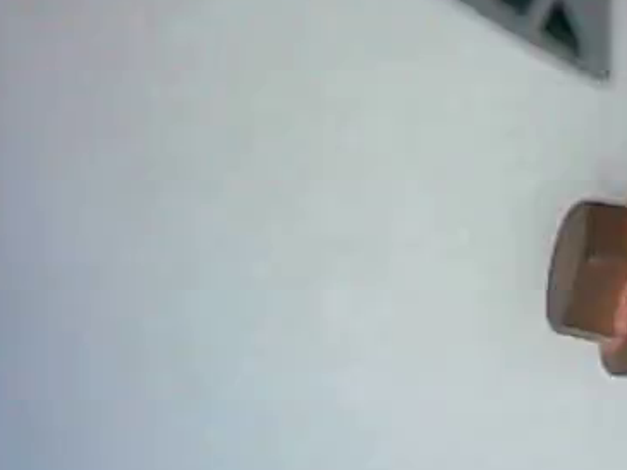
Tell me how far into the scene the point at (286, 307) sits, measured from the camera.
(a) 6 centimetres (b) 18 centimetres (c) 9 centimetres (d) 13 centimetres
(b) 18 centimetres
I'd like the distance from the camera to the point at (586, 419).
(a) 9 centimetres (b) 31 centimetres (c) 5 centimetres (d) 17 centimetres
(d) 17 centimetres
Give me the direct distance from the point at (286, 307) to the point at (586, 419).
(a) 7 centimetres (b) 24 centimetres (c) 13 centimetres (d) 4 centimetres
(a) 7 centimetres
